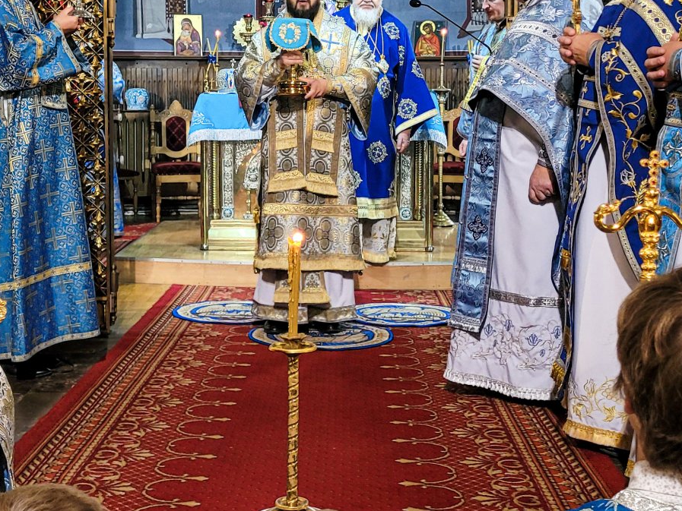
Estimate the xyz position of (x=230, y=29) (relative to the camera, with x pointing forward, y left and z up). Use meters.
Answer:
(14.15, 1.45, 2.98)

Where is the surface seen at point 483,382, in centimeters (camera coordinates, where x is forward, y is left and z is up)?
(535, -68, -61)

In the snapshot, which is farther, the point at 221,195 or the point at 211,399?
the point at 221,195

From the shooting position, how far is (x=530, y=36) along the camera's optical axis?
5104 millimetres

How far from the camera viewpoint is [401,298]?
26.7 ft

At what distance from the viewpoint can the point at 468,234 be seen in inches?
214

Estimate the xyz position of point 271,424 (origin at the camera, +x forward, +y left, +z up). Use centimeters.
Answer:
(467, 30, -72)

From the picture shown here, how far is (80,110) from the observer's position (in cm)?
670

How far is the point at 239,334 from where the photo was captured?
6.51m

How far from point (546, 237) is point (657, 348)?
12.2ft

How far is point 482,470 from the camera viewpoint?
4.23 meters

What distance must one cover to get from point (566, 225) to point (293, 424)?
2.04 m

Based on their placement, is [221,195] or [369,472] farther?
[221,195]

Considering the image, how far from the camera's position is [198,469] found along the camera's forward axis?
408cm

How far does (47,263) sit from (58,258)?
71 mm

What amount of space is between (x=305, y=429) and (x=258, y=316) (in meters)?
2.08

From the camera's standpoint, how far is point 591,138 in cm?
448

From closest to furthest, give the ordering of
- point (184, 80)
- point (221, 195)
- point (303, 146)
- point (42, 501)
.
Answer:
point (42, 501)
point (303, 146)
point (221, 195)
point (184, 80)

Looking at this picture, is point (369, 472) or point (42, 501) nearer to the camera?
point (42, 501)

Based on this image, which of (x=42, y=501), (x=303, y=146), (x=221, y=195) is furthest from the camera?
(x=221, y=195)

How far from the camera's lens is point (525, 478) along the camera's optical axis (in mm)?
4160

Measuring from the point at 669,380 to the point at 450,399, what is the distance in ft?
12.4

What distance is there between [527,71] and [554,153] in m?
0.40
